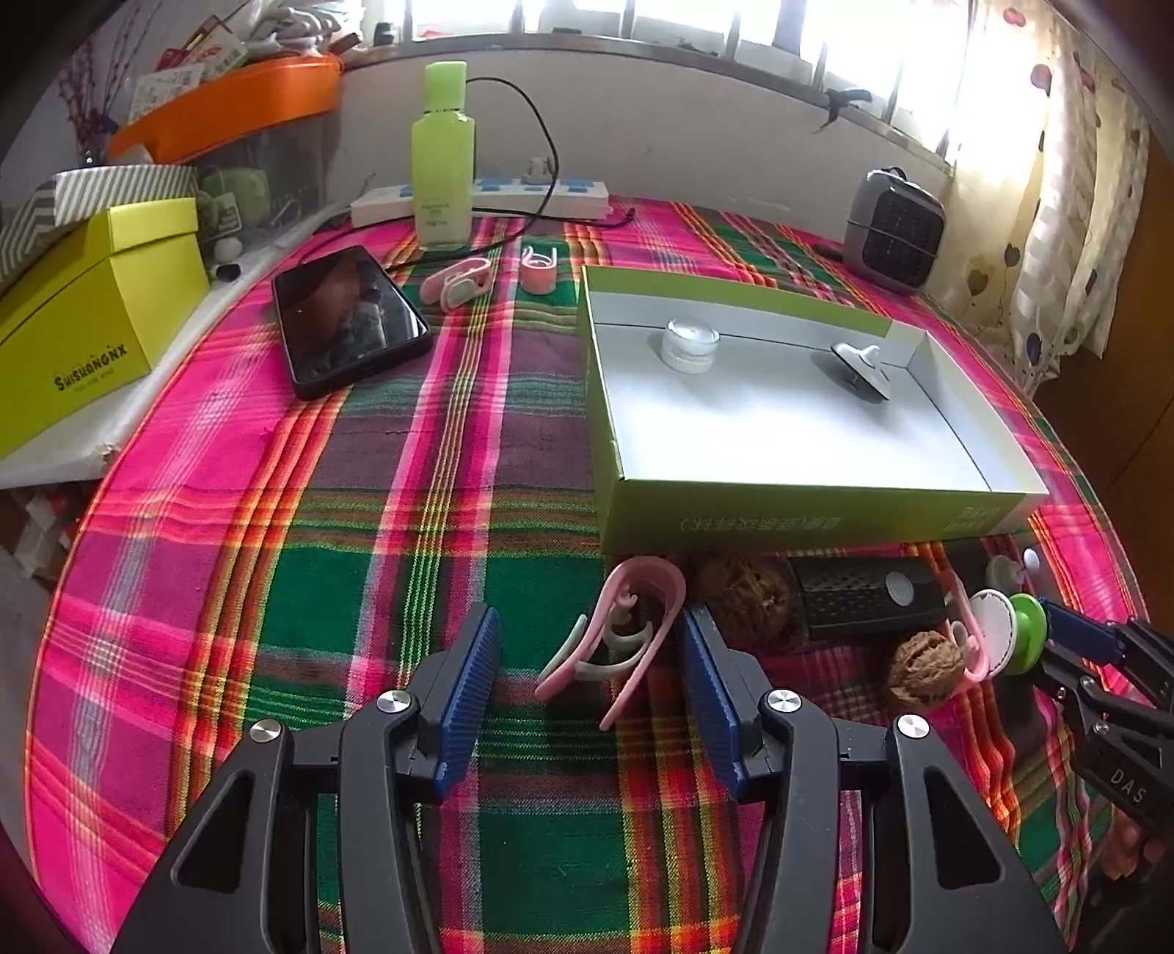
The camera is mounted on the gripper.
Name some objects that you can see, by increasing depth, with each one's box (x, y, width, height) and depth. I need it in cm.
1. black rectangular device: [790, 557, 157, 84]; 11.7 cm
2. pink plastic clip: [534, 556, 152, 175]; 12.2 cm
3. black smartphone: [271, 246, 161, 154]; 20.5 cm
4. white suction hook: [832, 342, 60, 58]; 20.5 cm
5. pink plastic clip: [420, 257, 72, 56]; 22.1 cm
6. green plastic bottle: [411, 61, 64, 188]; 23.0 cm
7. pink plastic clip: [519, 246, 39, 50]; 24.1 cm
8. small black heater: [842, 167, 103, 127]; 33.1 cm
9. white power strip: [351, 178, 259, 49]; 35.3 cm

